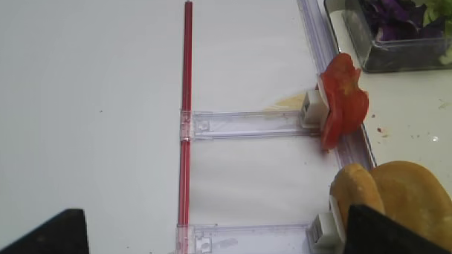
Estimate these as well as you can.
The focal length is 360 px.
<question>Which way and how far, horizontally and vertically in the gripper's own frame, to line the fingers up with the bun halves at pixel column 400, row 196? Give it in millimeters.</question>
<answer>Right: 141 millimeters, then down: 66 millimeters.</answer>
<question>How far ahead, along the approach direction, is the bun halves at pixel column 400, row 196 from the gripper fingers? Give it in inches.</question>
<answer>6 inches.</answer>
